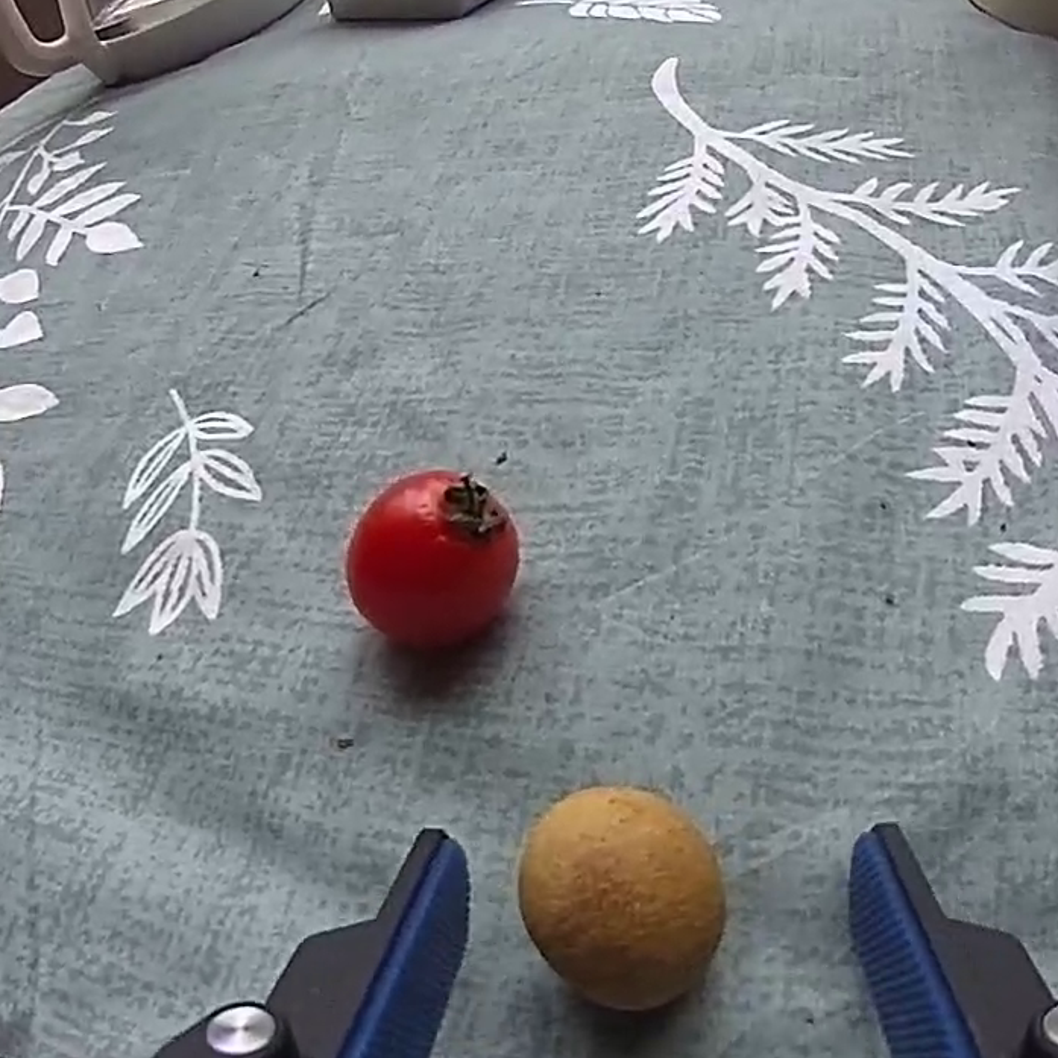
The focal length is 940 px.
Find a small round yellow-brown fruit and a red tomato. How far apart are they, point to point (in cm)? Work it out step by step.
Small round yellow-brown fruit: at (618, 899), depth ≈ 10.6 cm
Red tomato: at (433, 557), depth ≈ 14.2 cm
Difference in the image plane ≈ 5.2 cm
Depth difference = 14.2 - 10.6 = 3.6 cm
Straight-line distance = sqrt(difference in the image plane^2 + depth difference^2) = sqrt(5.2^2 + 3.6^2) = 6.3 cm
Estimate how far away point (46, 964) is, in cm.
12.1
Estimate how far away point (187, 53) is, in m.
0.398
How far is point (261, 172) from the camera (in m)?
0.277
